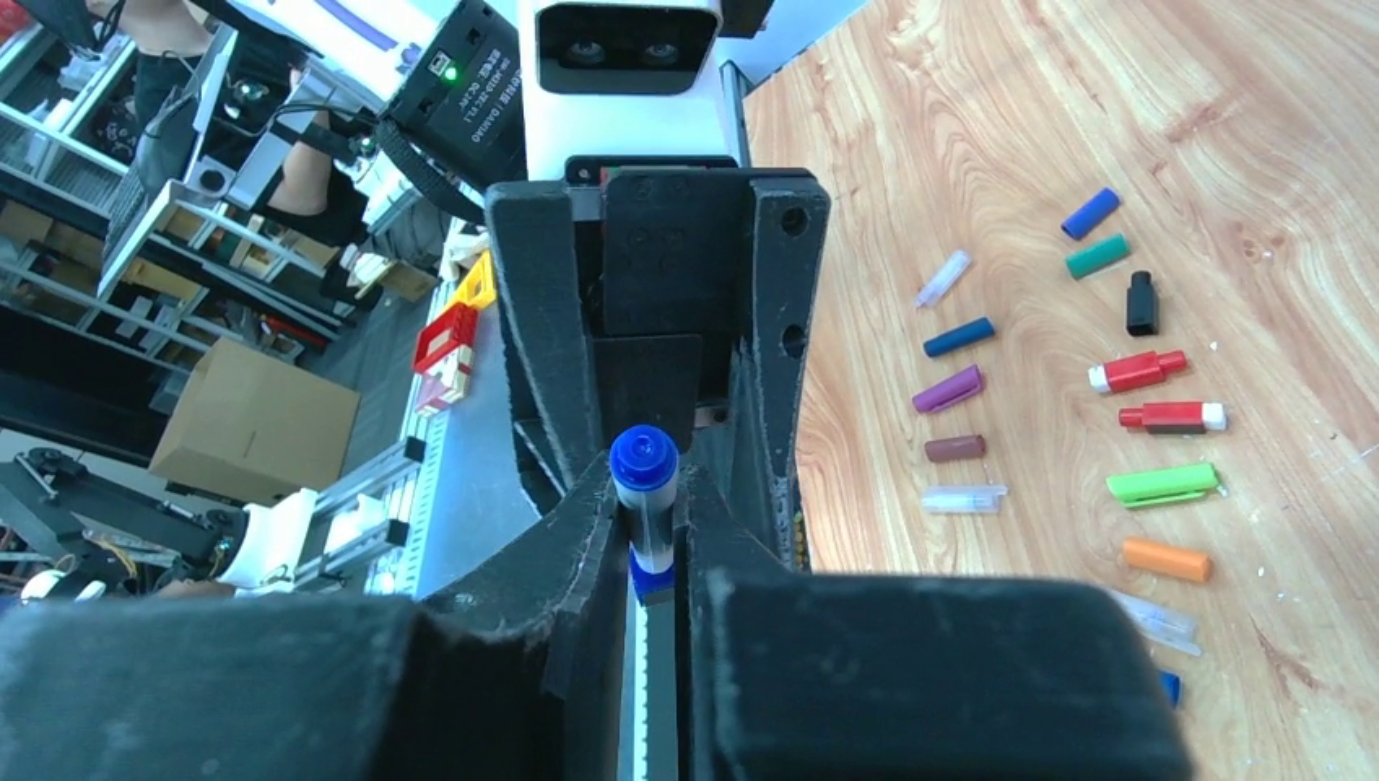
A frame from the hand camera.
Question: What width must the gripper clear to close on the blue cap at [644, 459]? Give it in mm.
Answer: Around 11 millimetres, I'd say.

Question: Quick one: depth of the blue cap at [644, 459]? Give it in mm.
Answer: Looks like 111 millimetres.

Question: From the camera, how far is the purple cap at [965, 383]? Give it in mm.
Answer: The purple cap at [965, 383] sits about 400 millimetres away.

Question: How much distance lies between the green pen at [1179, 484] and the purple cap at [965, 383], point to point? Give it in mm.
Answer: Straight line: 119 millimetres.

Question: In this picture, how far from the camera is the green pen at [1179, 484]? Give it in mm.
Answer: About 308 millimetres.

